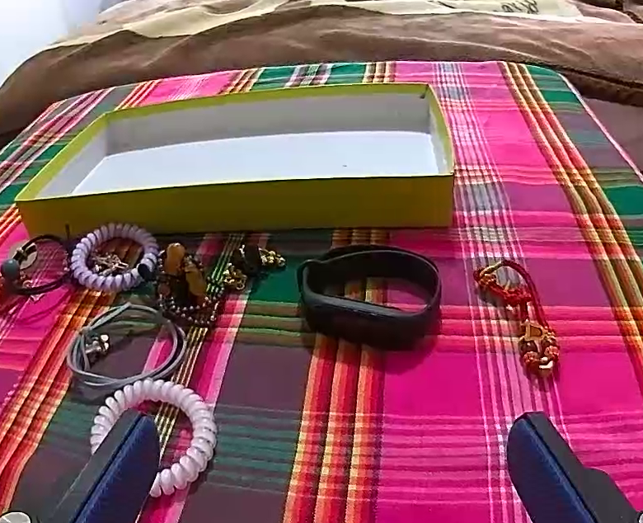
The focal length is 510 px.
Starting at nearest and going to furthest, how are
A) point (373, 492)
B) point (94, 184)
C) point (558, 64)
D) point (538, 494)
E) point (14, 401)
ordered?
1. point (538, 494)
2. point (373, 492)
3. point (14, 401)
4. point (94, 184)
5. point (558, 64)

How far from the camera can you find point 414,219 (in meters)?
0.28

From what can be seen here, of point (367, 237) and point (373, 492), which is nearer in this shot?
point (373, 492)

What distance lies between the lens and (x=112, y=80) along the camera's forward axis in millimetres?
841

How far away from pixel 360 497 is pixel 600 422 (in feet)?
0.32

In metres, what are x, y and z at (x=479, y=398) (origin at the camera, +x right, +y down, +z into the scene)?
(0.063, 0.054, 0.190)

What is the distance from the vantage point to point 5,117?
86.1 centimetres

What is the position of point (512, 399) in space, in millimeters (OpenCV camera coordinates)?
(76, 54, 187)

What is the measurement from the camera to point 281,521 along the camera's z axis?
0.16 m

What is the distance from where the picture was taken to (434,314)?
8.47 inches

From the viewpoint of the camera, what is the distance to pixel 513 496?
154 millimetres

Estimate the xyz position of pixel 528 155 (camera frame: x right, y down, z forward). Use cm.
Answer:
(14.8, -7.7, 33.9)

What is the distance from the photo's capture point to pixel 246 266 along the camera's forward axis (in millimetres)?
256

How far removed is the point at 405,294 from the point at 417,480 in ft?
0.32

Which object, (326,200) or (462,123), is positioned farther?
(462,123)

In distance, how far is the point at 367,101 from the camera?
0.39m

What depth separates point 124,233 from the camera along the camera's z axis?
0.948 feet

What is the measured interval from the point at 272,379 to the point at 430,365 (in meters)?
0.07

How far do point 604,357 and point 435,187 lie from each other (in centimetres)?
12.2

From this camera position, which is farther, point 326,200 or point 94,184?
point 94,184

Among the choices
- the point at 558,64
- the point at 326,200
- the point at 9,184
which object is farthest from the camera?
the point at 558,64

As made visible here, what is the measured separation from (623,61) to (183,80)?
733 millimetres

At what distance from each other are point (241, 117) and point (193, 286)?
209 millimetres
